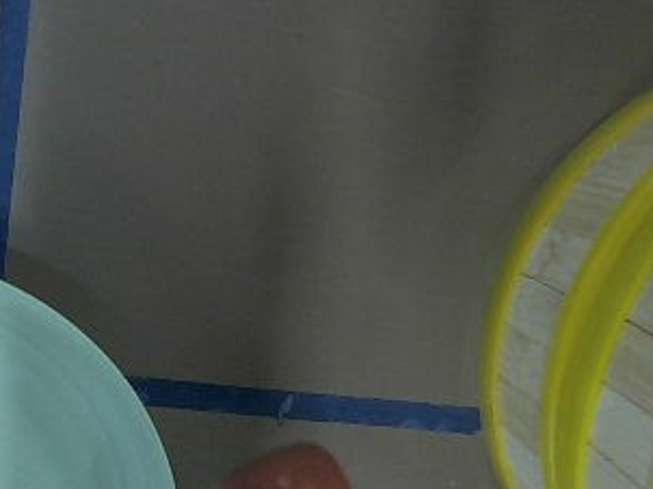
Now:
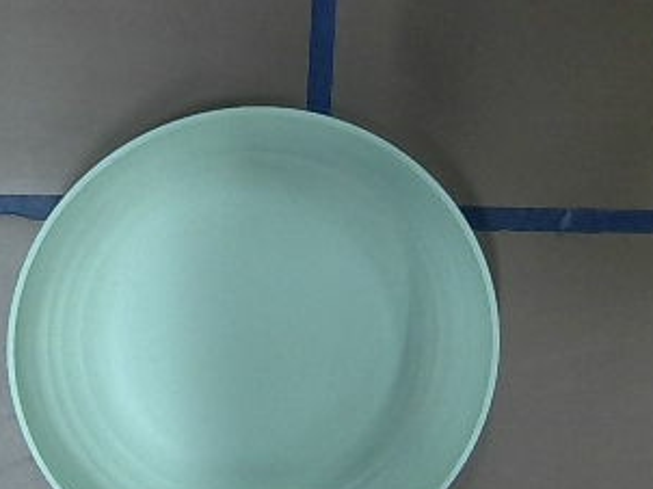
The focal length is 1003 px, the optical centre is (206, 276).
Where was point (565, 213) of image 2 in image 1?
[286, 397]
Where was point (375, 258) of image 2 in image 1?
[47, 436]
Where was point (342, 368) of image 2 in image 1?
out of view
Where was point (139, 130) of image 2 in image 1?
out of view
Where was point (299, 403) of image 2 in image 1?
out of view
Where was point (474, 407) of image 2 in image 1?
out of view
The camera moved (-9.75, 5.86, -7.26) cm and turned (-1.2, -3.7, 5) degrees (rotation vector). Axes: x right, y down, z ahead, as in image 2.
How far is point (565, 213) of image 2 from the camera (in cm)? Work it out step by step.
Match in image 1: (286, 397)
Lens distortion: small
Corrected for the turn = (286, 397) rotated by (1.2, 3.7, -5) degrees = (361, 366)
Shift in x = 361 - 565 = -204 px
Pixels from centre = 361 - 206 = 155 px
Depth = (focal length · move right - pixels from centre · move ahead) / shift = (1003 · (-9.75) - 155 · (-7.26)) / (-204) = (-9779.25 - (-1125.3)) / (-204) = -8653.95 / (-204) = 42.4 cm
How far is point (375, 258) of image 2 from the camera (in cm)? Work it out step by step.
Match in image 1: (47, 436)
Lens distortion: small
Corrected for the turn = (47, 436) rotated by (1.2, 3.7, -5) degrees = (127, 424)
Shift in x = 127 - 375 = -248 px
Pixels from centre = 127 - 206 = -79 px
Depth = (focal length · move right - pixels from centre · move ahead) / shift = (1003 · (-9.75) - (-79) · (-7.26)) / (-248) = (-9779.25 - 573.54) / (-248) = -10352.79 / (-248) = 41.7 cm
